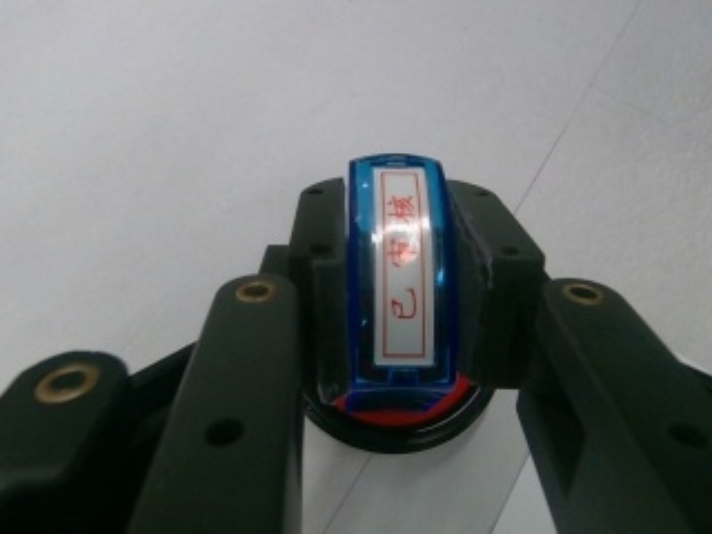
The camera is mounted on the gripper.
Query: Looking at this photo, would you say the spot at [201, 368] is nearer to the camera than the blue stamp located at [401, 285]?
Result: Yes.
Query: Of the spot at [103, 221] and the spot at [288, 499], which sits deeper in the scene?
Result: spot at [103, 221]
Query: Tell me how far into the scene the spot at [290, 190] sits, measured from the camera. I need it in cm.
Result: 17.6
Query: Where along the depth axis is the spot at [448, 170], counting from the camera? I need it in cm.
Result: 18.4
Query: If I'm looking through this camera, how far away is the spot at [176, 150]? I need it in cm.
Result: 18.0
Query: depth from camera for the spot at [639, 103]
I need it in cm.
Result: 20.5
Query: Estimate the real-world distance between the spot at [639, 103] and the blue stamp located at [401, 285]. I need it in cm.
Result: 18.2
